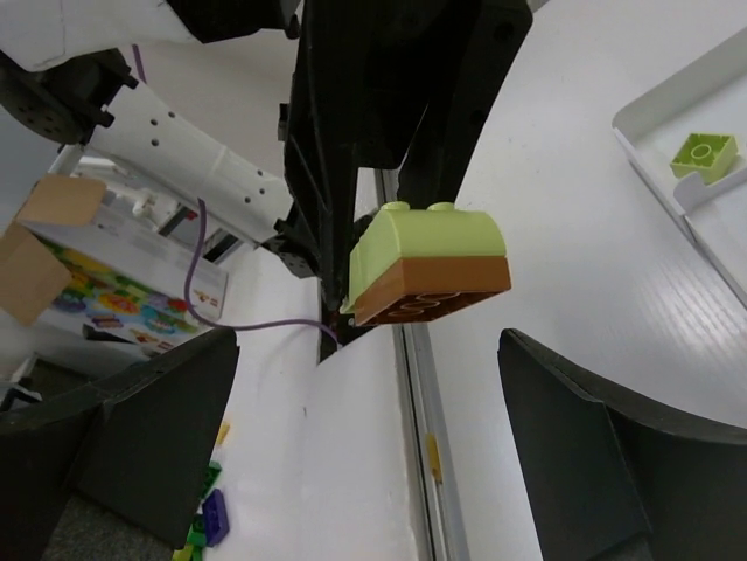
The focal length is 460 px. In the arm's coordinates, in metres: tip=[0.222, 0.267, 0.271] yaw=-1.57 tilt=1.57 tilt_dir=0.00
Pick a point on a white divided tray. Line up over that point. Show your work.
White divided tray: at (704, 98)
Going straight down, the gripper lands at: (622, 497)
Gap right in the image ≈ 0.168 m
Gap up in the image ≈ 0.292 m
Image right, in the arm's axes = (cos(yaw), sin(yaw)) = (cos(-1.57), sin(-1.57)) = (0.001, -1.000)
Image up, in the arm's axes = (-sin(yaw), cos(yaw)) = (1.000, 0.001)
Move = gap right × image right + gap up × image up = 0.168 × (0.001, -1.000) + 0.292 × (1.000, 0.001) = (0.292, -0.168) m
Target = tip + move = (0.222, 0.267) + (0.292, -0.168) = (0.514, 0.099) m
Length of the move = √(0.292² + (-0.168)²) = 0.337 m
Already lined up (within 0.02 m)? 0.337 ≥ 0.02, so no
